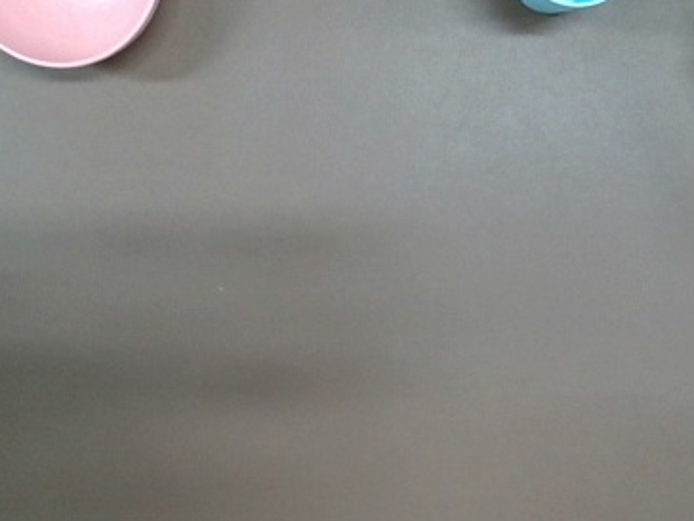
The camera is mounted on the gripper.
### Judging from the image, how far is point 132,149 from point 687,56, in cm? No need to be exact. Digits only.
39

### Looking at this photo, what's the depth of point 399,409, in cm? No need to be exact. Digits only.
55

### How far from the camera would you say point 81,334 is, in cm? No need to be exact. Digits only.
56

